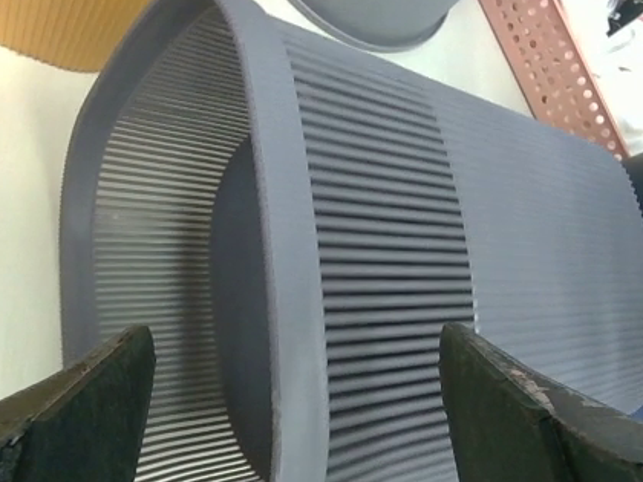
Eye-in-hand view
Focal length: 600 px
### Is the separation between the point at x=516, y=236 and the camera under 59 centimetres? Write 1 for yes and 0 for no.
1

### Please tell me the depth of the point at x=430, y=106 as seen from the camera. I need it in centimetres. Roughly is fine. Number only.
24

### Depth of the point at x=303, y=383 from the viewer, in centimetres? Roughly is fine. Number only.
16

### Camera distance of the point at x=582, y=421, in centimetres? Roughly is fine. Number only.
9

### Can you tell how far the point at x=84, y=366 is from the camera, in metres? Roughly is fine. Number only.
0.11

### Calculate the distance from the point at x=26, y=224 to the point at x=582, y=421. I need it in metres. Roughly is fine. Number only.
0.36

